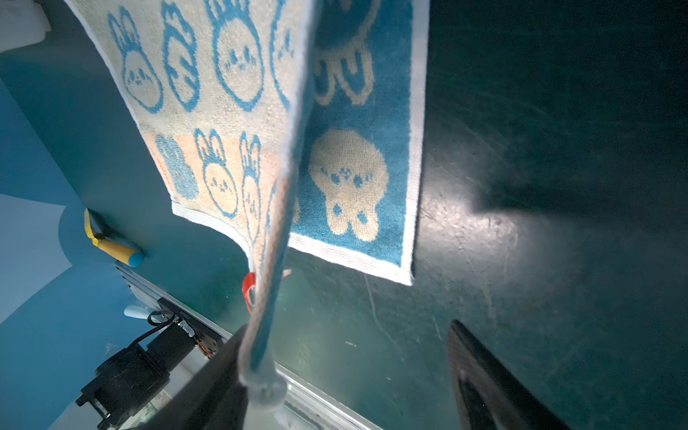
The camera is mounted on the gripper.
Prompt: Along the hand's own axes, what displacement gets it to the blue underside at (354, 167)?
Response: Right: 0.007 metres, up: 0.043 metres, forward: 0.066 metres

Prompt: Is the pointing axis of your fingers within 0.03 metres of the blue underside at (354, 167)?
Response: No

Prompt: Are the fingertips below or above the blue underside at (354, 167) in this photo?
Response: Below

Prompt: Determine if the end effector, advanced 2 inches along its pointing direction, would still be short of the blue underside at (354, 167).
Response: Yes

